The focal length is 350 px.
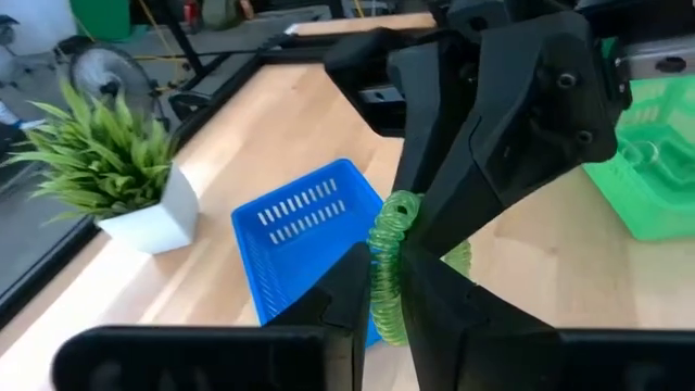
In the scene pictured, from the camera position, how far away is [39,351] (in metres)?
0.331

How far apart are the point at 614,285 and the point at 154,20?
3.720 metres

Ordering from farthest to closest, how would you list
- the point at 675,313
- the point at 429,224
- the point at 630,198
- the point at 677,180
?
the point at 677,180 > the point at 630,198 > the point at 675,313 > the point at 429,224

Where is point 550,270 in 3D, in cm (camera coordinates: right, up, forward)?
(15.6, -5.6, 27.2)

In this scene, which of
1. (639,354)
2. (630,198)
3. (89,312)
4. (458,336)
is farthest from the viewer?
(89,312)

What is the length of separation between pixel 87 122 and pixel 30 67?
5.210 meters

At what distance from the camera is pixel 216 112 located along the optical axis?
59.4 cm

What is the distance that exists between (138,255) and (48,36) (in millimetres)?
5125

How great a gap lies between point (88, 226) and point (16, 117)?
356.8 cm

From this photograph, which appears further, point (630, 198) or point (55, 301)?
point (55, 301)

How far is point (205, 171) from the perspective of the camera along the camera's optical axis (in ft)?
1.573

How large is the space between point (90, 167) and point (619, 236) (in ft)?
1.435

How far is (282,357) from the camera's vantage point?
3.5 centimetres

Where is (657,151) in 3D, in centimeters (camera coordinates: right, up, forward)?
(27.8, 4.3, 31.5)

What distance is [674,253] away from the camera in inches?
10.22

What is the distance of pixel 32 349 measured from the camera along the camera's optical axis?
13.19 inches

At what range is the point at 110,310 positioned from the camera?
0.348m

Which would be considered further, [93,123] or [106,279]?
[106,279]

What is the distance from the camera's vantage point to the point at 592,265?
268 millimetres

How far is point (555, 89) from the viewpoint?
0.373 ft

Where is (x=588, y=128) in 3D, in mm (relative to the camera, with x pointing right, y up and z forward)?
(80, 24, 117)

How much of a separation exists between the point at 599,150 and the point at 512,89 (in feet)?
0.130

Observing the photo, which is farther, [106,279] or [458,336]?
[106,279]
